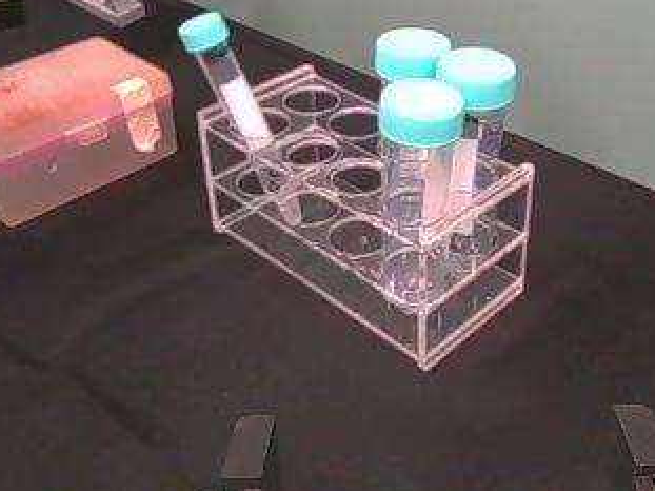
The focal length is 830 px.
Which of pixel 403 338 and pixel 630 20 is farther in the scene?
pixel 630 20

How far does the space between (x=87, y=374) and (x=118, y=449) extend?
47 mm

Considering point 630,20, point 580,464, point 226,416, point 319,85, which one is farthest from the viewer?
point 630,20

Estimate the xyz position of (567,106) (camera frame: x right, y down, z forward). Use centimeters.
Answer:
(27.9, -16.1, 93.2)

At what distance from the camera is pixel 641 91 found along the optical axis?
33.51 inches

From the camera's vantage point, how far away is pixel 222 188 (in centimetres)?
44.5

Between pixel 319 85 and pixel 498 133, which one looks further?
pixel 319 85

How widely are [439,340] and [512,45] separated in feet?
2.122

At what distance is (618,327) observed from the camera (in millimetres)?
388

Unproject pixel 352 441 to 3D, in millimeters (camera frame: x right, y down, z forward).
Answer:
(11, 79, 349)

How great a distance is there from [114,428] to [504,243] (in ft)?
0.615

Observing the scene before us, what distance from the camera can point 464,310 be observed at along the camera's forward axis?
15.52 inches

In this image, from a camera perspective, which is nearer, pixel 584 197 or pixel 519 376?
pixel 519 376

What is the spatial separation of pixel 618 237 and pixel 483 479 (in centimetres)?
17.3

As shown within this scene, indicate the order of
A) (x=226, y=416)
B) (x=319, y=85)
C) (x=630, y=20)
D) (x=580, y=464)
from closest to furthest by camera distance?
(x=580, y=464)
(x=226, y=416)
(x=319, y=85)
(x=630, y=20)

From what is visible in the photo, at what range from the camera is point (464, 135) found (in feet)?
1.131

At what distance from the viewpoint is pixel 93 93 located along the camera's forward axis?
1.583ft

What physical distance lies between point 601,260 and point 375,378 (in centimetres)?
14.0

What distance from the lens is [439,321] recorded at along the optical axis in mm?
386

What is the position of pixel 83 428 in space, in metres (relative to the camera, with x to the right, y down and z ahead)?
(-0.099, 0.074, 0.361)

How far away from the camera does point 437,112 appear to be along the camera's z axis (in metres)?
0.313

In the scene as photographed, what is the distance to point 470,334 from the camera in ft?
1.283

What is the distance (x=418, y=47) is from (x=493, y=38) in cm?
64.3
